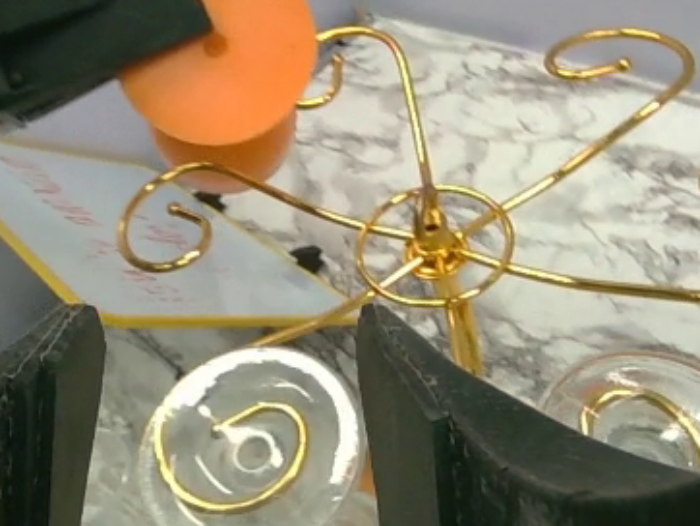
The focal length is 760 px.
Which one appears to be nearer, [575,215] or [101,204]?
[101,204]

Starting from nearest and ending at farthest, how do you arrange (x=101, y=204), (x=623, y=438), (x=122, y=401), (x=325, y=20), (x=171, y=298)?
1. (x=623, y=438)
2. (x=171, y=298)
3. (x=101, y=204)
4. (x=122, y=401)
5. (x=325, y=20)

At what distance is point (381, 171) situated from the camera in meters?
0.77

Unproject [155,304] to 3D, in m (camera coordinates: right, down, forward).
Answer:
(-0.122, 0.026, 0.466)

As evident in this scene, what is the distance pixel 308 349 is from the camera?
0.66 m

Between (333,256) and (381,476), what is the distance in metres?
0.60

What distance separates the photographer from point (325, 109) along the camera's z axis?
84.6 cm

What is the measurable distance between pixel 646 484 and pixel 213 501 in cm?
16.8

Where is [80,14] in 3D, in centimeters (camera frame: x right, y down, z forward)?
(-9.4, -8.7, 25.2)

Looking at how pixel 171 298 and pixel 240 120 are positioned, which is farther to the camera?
pixel 171 298

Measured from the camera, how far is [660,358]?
214mm

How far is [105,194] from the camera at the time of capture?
2.173 feet

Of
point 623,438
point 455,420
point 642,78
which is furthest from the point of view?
point 642,78

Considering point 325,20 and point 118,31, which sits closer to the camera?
point 118,31

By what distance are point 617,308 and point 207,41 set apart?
1.440ft

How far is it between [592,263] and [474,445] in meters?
0.59

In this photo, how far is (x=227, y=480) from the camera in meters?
0.22

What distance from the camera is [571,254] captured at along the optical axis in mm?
651

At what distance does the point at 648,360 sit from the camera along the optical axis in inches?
8.48

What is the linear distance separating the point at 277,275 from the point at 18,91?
0.41 meters

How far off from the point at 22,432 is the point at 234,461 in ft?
0.44

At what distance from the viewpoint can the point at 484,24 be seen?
841 mm

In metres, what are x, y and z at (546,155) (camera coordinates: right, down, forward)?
(0.179, -0.100, 0.723)
